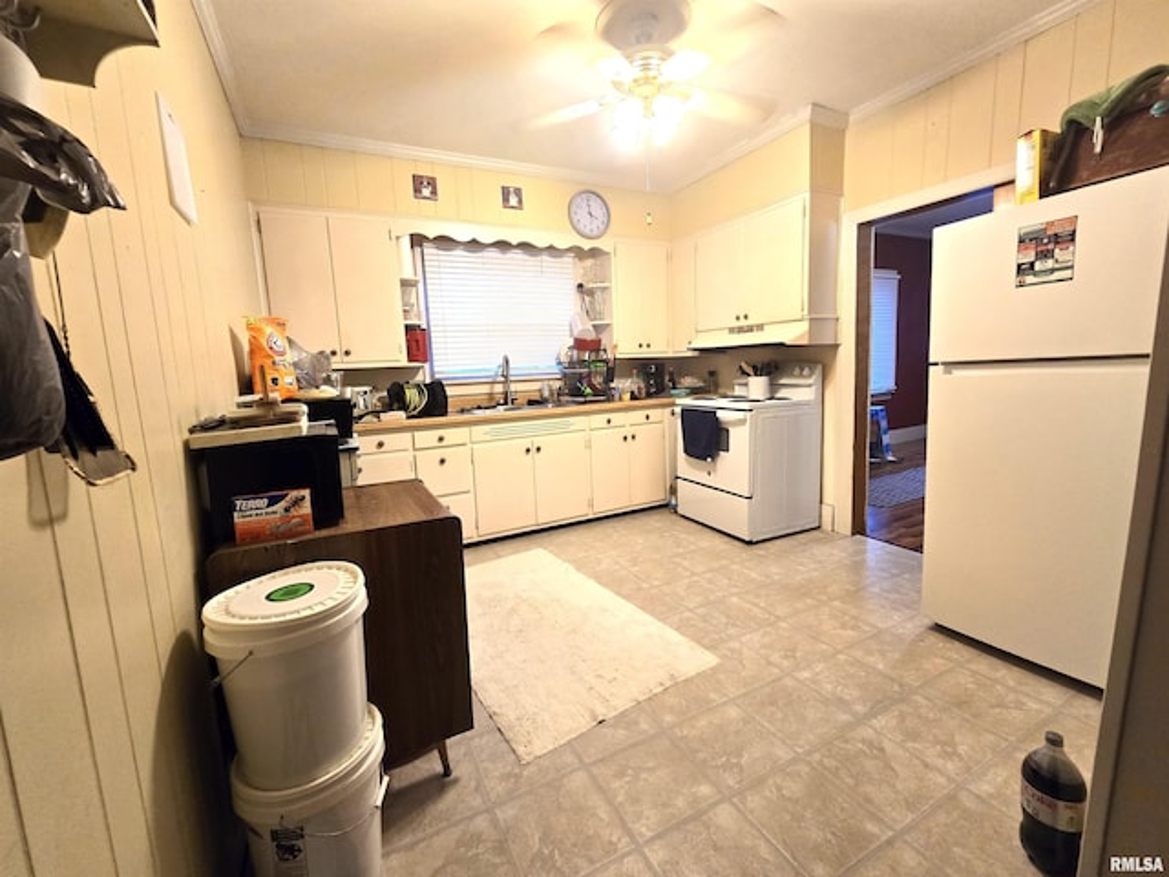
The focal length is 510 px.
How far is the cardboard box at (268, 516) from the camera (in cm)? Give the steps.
Opposite edges: (232, 521), (313, 511)
Real size ≈ 20.0 cm
Size in the image = √((313 - 232)² + (521 - 511)²) = 82 px
Depth = focal length · real size / size in the image = 510 · 20.0 / 82 = 124.4 cm
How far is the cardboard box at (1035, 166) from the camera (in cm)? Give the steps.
Opposite edges: (1038, 128), (1023, 204)
Real size ≈ 28.1 cm
Size in the image = √((1038 - 1023)² + (204 - 128)²) = 77 px
Depth = focal length · real size / size in the image = 510 · 28.1 / 77 = 186.1 cm
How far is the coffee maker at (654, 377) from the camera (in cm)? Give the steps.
Opposite edges: (654, 362), (654, 397)
Real size ≈ 30.1 cm
Size in the image = 397 - 362 = 35 px
Depth = focal length · real size / size in the image = 510 · 30.1 / 35 = 438.6 cm
